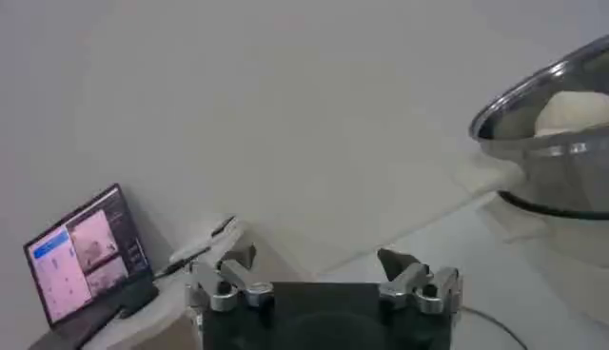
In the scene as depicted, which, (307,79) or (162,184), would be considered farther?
(162,184)

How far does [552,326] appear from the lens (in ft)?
1.120

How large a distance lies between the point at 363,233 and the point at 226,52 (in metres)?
0.501

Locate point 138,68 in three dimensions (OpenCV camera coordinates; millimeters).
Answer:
(-372, -242, 708)

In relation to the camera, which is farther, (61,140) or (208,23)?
(61,140)

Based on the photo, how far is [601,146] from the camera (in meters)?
0.208

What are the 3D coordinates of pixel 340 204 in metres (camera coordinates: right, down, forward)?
(0.086, 0.067, 0.715)

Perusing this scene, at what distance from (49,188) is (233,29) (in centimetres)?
65.2

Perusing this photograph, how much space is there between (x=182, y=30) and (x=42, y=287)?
2.561 ft

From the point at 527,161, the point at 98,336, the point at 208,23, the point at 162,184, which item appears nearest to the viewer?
the point at 527,161

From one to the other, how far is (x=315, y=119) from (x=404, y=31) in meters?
0.240

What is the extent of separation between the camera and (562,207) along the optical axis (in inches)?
10.13

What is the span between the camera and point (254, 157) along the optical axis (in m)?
0.717

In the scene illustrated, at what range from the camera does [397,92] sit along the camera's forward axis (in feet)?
2.066

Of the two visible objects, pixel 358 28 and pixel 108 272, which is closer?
pixel 358 28

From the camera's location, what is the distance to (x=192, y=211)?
778 mm

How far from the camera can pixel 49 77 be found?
0.748m

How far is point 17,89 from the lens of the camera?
0.768m

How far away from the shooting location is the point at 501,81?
58.9 centimetres

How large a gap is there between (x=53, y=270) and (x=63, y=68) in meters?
0.526

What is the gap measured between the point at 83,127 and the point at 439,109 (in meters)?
0.826

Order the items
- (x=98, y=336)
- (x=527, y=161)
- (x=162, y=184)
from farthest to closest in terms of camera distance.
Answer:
(x=162, y=184)
(x=98, y=336)
(x=527, y=161)

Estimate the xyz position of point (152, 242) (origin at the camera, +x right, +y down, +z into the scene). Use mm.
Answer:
(-390, 174, 814)
